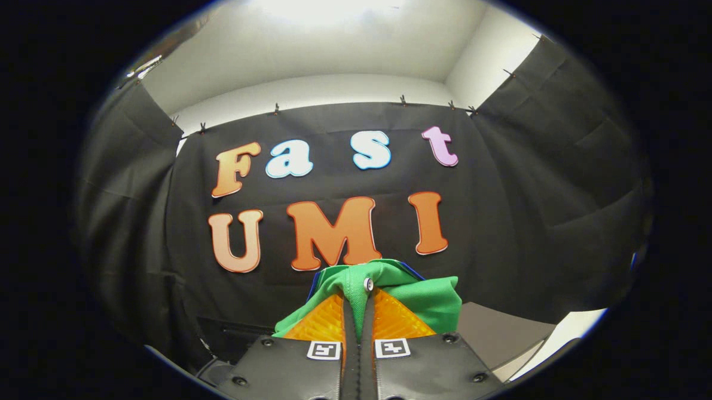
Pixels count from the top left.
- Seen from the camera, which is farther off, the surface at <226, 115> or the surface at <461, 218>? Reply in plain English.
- The surface at <226, 115> is further away.
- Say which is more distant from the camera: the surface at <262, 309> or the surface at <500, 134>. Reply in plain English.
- The surface at <500, 134>, I'd say.
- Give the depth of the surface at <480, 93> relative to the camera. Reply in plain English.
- Around 56.7 inches.
